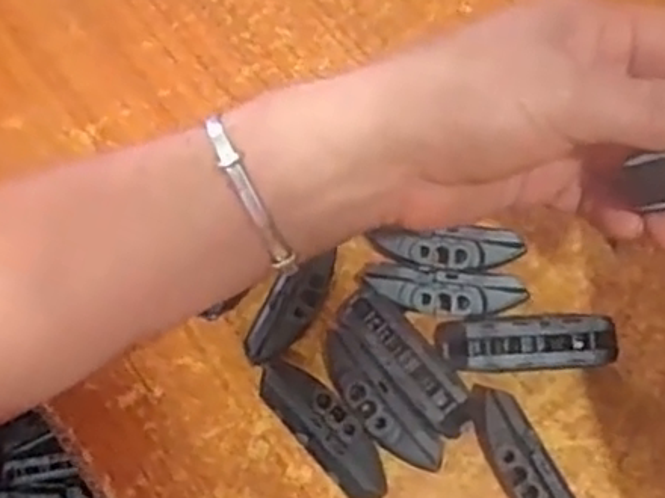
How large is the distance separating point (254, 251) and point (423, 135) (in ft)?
0.226

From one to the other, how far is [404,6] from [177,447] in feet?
0.819

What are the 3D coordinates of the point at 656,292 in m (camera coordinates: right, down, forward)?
(0.146, 0.019, 0.397)

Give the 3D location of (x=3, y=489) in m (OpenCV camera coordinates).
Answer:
(-0.290, 0.213, 0.760)

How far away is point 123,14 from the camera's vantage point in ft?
1.487

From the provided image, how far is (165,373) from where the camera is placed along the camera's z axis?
38.6 centimetres

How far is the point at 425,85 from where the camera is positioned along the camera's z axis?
271 millimetres

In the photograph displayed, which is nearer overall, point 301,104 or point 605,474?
point 301,104

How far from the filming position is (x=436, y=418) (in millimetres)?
365

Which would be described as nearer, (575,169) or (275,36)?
(575,169)

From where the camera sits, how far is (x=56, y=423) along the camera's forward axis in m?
0.376

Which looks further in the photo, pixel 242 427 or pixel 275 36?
pixel 275 36

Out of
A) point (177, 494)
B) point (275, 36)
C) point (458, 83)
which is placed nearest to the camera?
point (458, 83)

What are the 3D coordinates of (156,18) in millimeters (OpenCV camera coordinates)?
(-92, -121, 452)

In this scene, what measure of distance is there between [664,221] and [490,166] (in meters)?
0.063

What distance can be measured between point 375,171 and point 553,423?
0.527 ft

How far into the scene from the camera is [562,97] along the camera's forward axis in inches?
10.57

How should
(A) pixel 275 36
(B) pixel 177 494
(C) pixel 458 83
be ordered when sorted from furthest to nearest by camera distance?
(A) pixel 275 36
(B) pixel 177 494
(C) pixel 458 83

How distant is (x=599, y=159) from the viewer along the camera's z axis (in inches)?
12.56

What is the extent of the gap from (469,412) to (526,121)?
0.145 metres

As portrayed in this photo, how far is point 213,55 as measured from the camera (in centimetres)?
44.7

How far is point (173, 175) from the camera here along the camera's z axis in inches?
11.01

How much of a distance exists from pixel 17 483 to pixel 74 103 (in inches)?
17.98
